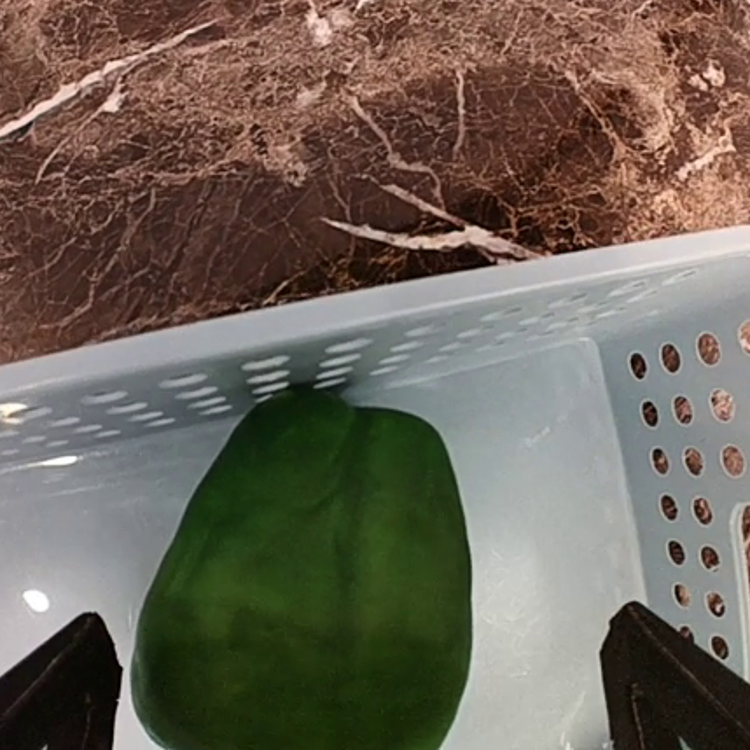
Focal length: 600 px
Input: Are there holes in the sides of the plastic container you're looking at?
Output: Yes, there are.
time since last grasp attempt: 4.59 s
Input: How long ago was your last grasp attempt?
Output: 4.59 s ago
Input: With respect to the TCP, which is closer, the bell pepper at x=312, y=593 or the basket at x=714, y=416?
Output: bell pepper
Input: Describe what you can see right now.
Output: A green pepper sits in a pale plastic basket with holes in its sides, on a brown marble-patterned surface, with two dark gripper fingers at the lower edges of the view.
